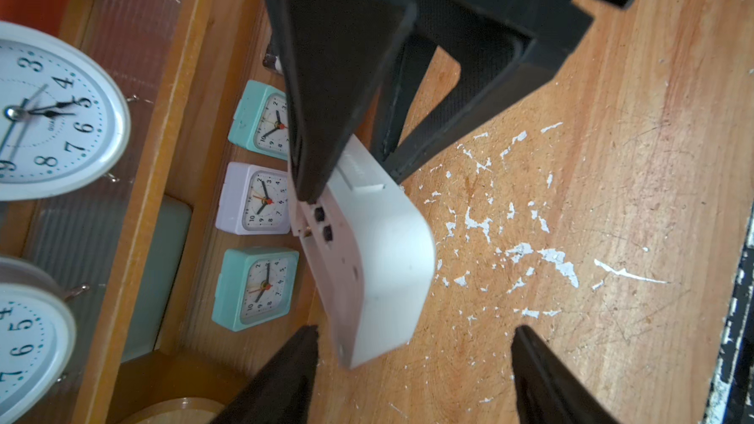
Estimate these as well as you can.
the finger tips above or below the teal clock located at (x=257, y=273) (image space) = below
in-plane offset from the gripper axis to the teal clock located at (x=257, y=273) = left by 5 inches and down by 4 inches
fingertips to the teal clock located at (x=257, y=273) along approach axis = 5 inches
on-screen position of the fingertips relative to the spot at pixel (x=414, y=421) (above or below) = above
